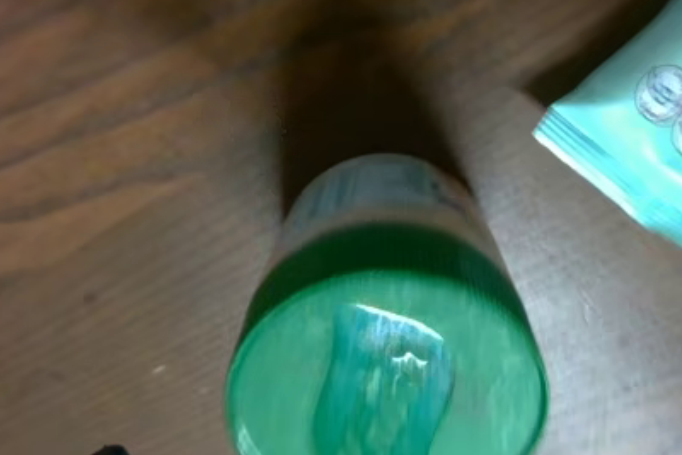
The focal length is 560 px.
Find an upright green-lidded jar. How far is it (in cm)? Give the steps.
Location: (384, 377)
Edges: (257, 292), (544, 410)
Span in the image = sqrt((544 - 257)^2 + (410 - 292)^2) = 310 px
Real span: about 6.2 cm
Depth = focal length * real span / span in the image = 560 * 6.2 / 310 = 11.2 cm
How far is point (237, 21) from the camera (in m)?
0.15
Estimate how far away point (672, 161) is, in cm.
14.9
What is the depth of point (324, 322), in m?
0.10
